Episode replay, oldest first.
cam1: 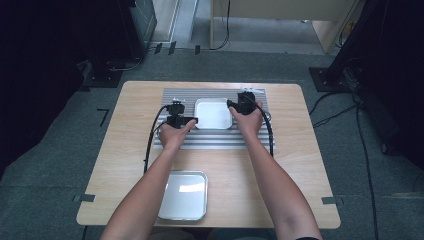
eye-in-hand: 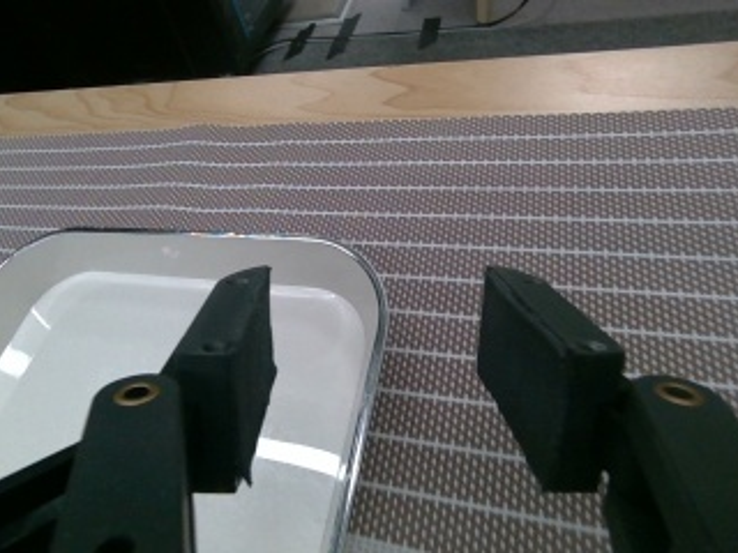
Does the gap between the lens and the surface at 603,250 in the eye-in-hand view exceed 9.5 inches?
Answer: no
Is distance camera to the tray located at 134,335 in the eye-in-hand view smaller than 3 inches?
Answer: no
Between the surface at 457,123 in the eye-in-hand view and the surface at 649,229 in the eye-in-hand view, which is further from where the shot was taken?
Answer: surface at 457,123 in the eye-in-hand view
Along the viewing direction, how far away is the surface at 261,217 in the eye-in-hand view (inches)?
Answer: 7.5
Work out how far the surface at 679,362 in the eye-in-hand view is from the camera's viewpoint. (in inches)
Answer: 5.2
